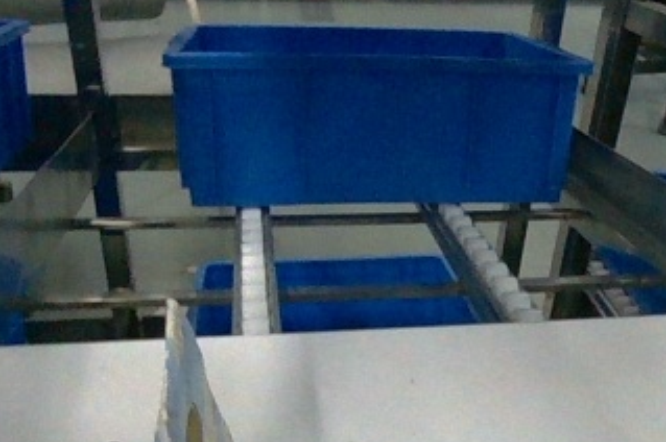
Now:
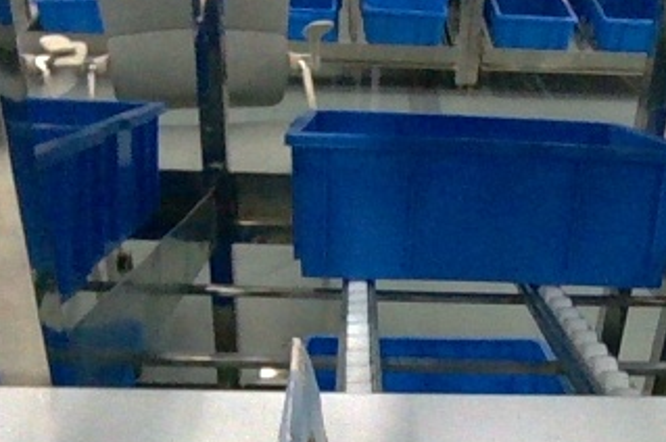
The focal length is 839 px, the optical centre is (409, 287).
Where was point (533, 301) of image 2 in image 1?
[433, 220]
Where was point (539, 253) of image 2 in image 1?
[437, 171]
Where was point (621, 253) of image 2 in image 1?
[518, 168]
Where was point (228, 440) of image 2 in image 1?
[117, 396]
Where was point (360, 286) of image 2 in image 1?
[253, 214]
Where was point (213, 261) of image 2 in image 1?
[98, 191]
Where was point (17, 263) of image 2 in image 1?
out of view
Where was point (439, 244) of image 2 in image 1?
[334, 167]
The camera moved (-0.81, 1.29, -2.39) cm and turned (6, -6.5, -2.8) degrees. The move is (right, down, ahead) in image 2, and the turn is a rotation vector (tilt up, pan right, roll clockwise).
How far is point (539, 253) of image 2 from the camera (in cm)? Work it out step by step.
In image 1: (437, 171)
Lens distortion: small
Without the rotation = (437, 171) rotated by (-6, 6.5, 2.8) degrees = (536, 263)
Shift in y = 263 - 253 = 10 px
Pixels from centre = 263 - 287 = -24 px
Depth = (focal length * move down - pixels from centre * move ahead) / shift = (839 * 1.29 - (-24) * (-2.39)) / 10 = (1082.31 - 57.36) / 10 = 1024.95 / 10 = 102.5 cm
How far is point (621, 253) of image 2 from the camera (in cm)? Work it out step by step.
In image 1: (518, 168)
Lens distortion: small
Without the rotation = (518, 168) rotated by (-6, 6.5, 2.8) degrees = (619, 263)
Shift in y = 263 - 253 = 10 px
Pixels from centre = 263 - 287 = -24 px
Depth = (focal length * move down - pixels from centre * move ahead) / shift = (839 * 1.29 - (-24) * (-2.39)) / 10 = (1082.31 - 57.36) / 10 = 1024.95 / 10 = 102.5 cm
